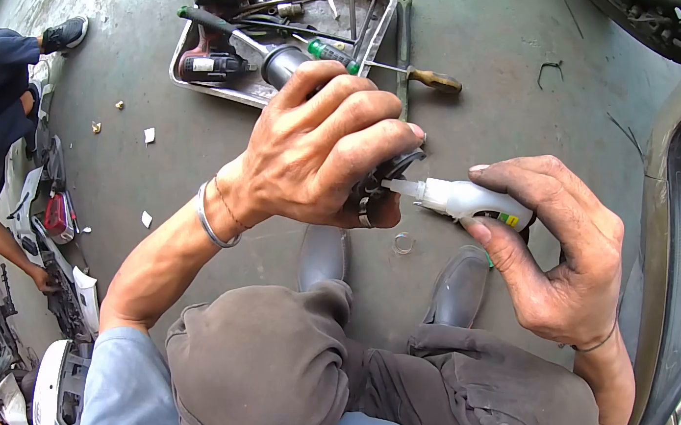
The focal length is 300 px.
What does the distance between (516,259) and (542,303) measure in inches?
1.12

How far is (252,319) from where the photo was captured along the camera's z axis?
156 millimetres

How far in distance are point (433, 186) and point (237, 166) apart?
140 millimetres

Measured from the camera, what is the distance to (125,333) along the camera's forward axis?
21.7 centimetres

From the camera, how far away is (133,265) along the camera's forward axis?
242 millimetres

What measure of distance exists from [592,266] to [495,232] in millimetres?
59

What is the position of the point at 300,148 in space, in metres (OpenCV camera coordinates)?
(-0.021, -0.034, 0.155)

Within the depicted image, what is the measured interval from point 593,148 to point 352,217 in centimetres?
56.5

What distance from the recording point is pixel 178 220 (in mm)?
231

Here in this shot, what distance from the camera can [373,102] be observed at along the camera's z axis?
5.33 inches

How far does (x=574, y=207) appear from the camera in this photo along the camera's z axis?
0.354 feet

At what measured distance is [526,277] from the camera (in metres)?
0.136

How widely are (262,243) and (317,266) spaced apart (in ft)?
0.475

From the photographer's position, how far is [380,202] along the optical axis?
0.182 metres

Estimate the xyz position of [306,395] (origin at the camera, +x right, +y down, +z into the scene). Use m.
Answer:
(-0.018, 0.096, 0.136)

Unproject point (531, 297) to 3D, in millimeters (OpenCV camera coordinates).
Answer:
(100, 43, 129)

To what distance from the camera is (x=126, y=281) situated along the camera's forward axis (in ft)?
0.778
